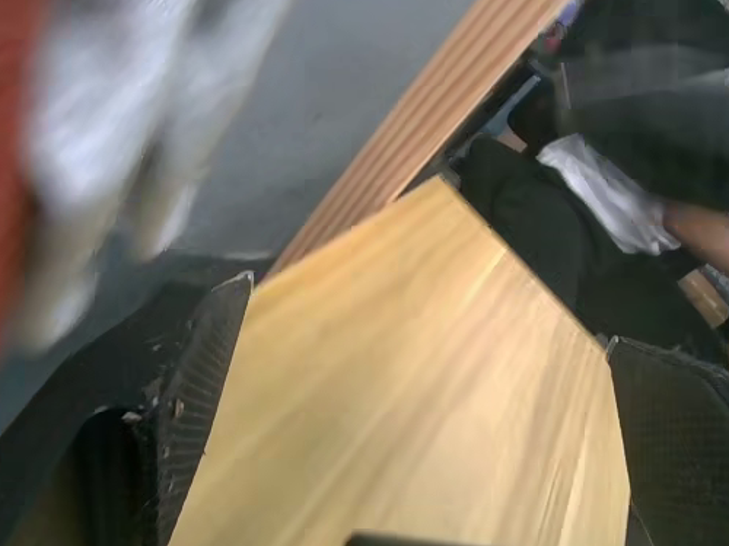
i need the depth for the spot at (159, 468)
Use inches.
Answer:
Estimated at 2.6 inches.
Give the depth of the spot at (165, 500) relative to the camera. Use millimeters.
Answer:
Looks like 71 millimeters.
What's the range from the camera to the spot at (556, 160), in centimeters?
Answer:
It's about 99.1 centimeters away.
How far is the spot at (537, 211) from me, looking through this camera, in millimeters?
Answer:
Close to 948 millimeters.
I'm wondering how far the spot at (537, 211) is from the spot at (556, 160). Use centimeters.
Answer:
That's roughly 11.3 centimeters.
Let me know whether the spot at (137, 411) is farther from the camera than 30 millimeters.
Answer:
Yes
